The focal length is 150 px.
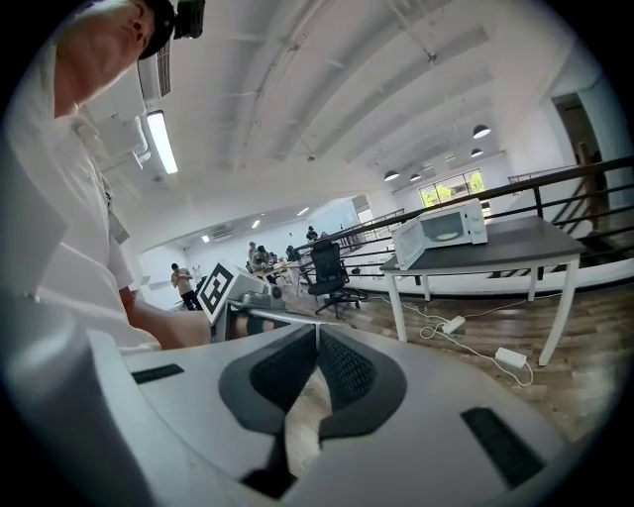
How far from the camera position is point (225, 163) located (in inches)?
122.58

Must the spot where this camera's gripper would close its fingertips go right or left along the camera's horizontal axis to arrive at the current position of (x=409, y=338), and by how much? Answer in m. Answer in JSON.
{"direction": "right", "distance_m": 0.912}

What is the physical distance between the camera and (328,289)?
2.07 meters

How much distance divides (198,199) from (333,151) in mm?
4469

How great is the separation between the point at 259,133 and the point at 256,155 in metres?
0.80

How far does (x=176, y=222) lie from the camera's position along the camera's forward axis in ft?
9.04

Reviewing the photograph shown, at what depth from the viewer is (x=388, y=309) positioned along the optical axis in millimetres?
1753

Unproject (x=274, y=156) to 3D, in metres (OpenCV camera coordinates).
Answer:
(-1.162, -2.808, 3.859)

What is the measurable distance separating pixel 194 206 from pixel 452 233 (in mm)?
4543

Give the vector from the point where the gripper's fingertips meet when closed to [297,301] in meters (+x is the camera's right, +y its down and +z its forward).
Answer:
(-0.364, 1.000, 3.047)

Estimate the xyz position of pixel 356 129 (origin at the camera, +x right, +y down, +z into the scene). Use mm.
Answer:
(1251, -3754, 3689)

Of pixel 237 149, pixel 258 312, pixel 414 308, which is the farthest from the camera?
pixel 237 149

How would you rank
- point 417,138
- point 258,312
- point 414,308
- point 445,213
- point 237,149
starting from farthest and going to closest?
point 417,138, point 237,149, point 414,308, point 445,213, point 258,312

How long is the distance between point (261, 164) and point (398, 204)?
645.5cm

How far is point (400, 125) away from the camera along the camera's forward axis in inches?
138.73

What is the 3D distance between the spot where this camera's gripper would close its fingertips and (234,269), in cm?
11.2

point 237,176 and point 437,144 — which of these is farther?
point 437,144

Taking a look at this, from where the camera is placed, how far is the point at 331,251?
2479 mm

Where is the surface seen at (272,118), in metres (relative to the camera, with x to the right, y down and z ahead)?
(-0.879, -2.837, 2.458)

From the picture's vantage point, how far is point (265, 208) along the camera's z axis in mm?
3925

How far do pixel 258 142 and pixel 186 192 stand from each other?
2129mm

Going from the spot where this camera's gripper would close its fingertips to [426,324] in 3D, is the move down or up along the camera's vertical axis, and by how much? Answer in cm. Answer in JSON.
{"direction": "down", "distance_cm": 66.4}

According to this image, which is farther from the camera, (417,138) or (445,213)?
(417,138)

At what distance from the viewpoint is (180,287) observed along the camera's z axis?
3397 mm

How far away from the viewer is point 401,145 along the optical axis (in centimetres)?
461.9

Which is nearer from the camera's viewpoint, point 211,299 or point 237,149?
point 211,299

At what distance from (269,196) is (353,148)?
3.54 meters
